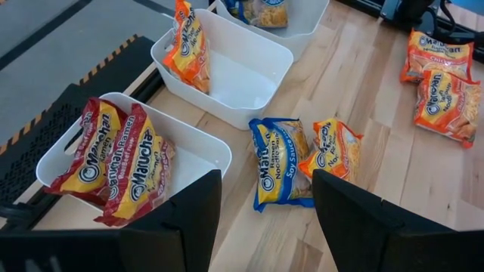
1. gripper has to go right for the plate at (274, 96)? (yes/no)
can't see any plate
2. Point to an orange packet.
(187, 45)
